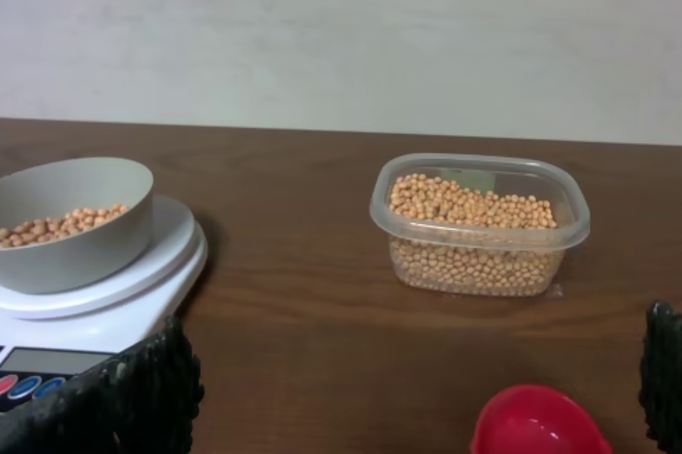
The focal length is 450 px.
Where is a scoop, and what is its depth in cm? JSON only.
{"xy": [533, 421], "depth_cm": 24.2}
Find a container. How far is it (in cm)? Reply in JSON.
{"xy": [475, 259], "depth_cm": 32.7}
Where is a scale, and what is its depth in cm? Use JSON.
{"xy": [39, 336], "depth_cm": 28.5}
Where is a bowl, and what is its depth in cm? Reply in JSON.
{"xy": [54, 266], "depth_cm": 27.3}
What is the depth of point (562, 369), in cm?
29.8
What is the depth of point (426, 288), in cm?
36.1
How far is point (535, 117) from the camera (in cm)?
60.8
